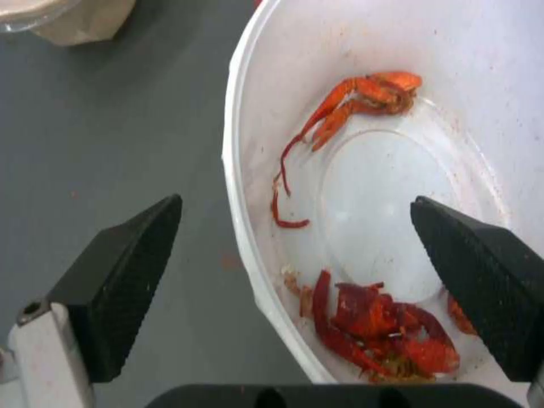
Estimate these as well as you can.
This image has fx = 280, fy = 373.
Please report the distance between the lens and pixel x=365, y=268. (in millimetres) Roughly is fine.
202 millimetres.
Give me the difference in range between pixel x=23, y=246 and pixel x=115, y=328, the first being farther. (in millimetres) Roughly is fine.
128 millimetres.
What's the depth of pixel x=505, y=173 in this frame, in millimetres? Roughly is fine.
206 millimetres.
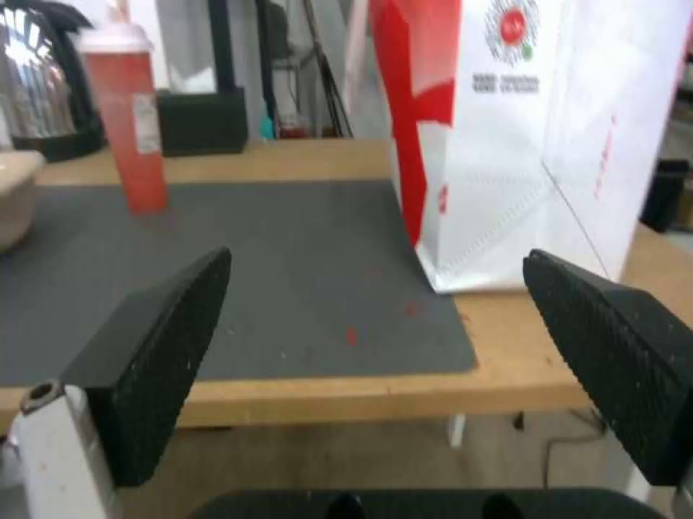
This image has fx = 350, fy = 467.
Please report the distance between the lens and pixel x=251, y=76. (in millimetres) Roughly is fine.
1310 millimetres.
Give me the difference in range between pixel x=501, y=254 and pixel x=564, y=26, the first being farther. (in millimetres) Roughly is fine.
64 millimetres.
What's the depth of pixel x=404, y=145 in this frame, in millimetres? Roughly is fine.
374 millimetres.
